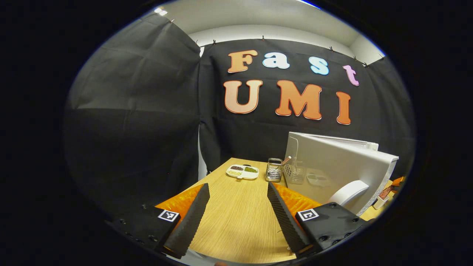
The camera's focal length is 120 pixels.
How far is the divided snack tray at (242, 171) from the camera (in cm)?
61.1
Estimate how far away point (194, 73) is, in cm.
90.8
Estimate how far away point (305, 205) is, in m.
0.077
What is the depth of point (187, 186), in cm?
85.8
